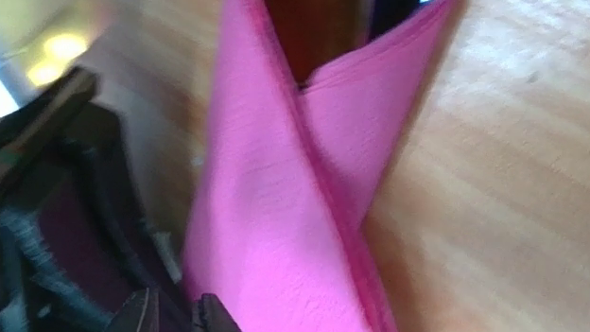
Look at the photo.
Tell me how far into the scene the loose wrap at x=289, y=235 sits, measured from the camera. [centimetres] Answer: about 17 centimetres
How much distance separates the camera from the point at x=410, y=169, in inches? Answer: about 6 inches
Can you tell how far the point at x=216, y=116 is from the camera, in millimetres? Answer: about 171 millimetres
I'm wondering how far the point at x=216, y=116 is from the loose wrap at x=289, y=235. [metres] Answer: about 0.04 metres
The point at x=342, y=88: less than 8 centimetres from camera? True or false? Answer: false
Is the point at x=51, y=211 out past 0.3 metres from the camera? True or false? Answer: false
